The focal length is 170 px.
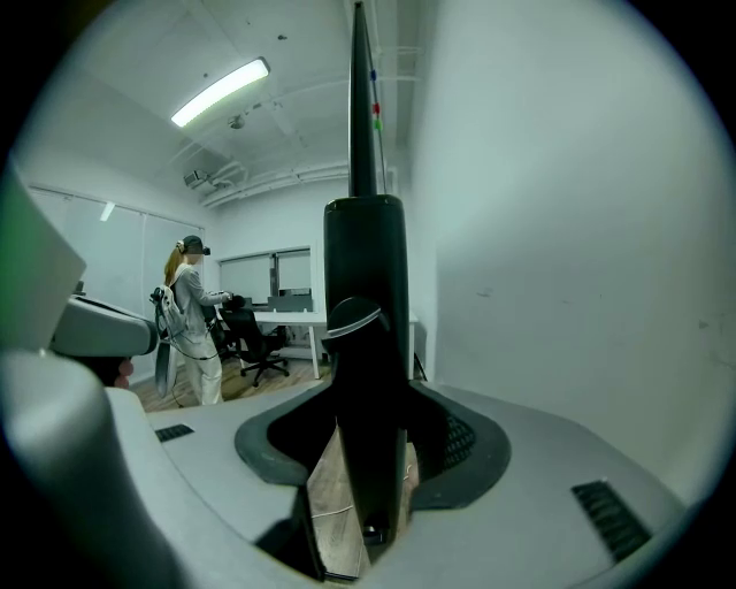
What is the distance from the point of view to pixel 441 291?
4.438 ft

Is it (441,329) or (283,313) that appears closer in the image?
(441,329)

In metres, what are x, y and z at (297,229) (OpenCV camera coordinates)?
(-1.180, -1.034, 2.637)

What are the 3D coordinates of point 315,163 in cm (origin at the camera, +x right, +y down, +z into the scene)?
(-80.9, -194.1, 221.0)

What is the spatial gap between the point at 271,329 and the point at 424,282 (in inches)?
102.45

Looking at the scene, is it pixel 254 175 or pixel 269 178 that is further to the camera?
pixel 254 175

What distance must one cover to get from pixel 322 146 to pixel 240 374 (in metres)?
3.815

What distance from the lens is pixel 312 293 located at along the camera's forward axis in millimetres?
2601

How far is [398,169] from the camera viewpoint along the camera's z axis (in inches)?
100.10

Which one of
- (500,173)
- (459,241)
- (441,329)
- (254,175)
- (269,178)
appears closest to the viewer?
(500,173)

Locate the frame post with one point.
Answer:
(366, 300)

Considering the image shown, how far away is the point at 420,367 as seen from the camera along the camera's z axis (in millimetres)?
2092

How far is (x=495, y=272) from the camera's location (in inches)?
24.19

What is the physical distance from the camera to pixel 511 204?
461 mm

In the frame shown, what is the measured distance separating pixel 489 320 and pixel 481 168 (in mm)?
674

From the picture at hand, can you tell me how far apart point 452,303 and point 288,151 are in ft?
11.520

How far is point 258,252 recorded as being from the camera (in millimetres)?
2701

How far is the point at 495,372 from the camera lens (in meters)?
0.593
